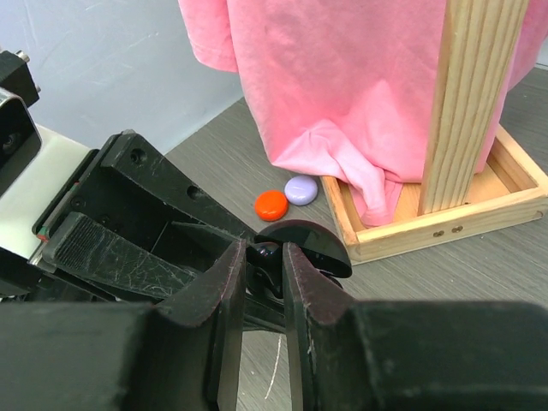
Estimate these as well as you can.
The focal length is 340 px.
lens-to-spot at pixel <497, 118> distance: 14.4 inches
the spot at pixel <464, 151> depth from viewpoint: 12.1 inches
the spot at pixel <235, 287> observed depth: 3.7 inches
the spot at pixel <233, 74> camera range: 27.8 inches
distance from camera to the spot at pixel <44, 147>: 6.0 inches
the spot at pixel <492, 80> depth value: 9.9 inches
the spot at pixel <211, 84> range from camera: 27.2 inches
